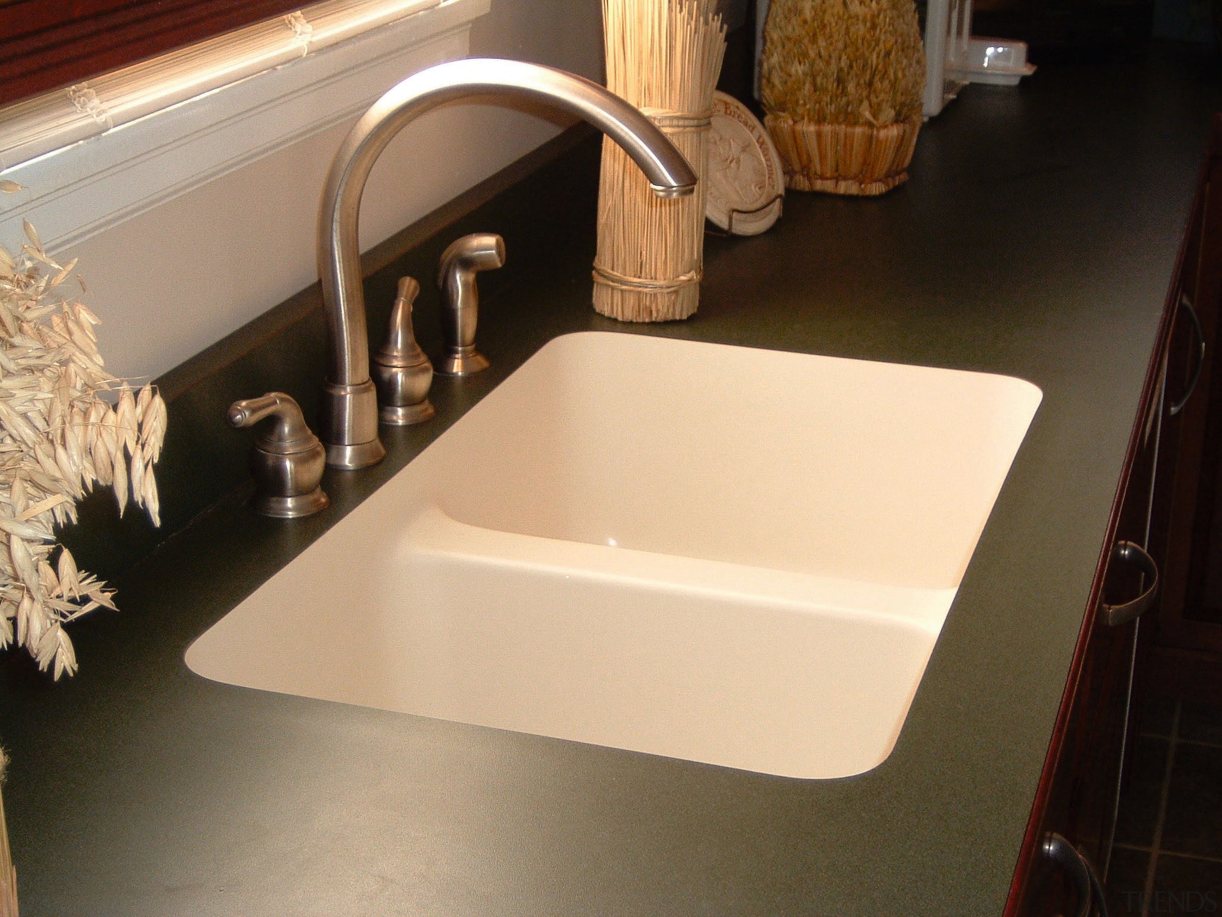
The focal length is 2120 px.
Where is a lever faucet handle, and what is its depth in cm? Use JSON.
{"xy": [402, 366], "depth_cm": 165.2}
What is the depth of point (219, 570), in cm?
146.4
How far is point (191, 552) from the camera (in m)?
1.48
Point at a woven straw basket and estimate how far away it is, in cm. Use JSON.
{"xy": [843, 154], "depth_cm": 229.5}
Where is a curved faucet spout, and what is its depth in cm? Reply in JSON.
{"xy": [347, 206], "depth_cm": 153.4}
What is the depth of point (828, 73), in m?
2.25
